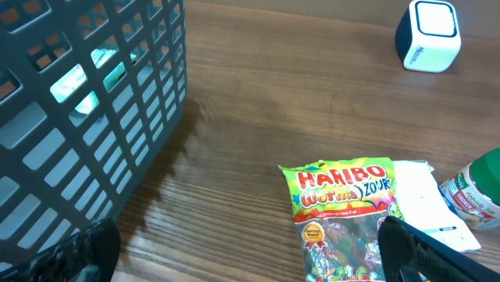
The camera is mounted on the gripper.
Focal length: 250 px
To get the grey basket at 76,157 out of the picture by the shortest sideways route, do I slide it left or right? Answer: left
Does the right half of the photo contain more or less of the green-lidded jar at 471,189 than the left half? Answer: more
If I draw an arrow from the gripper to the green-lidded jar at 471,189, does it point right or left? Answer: right
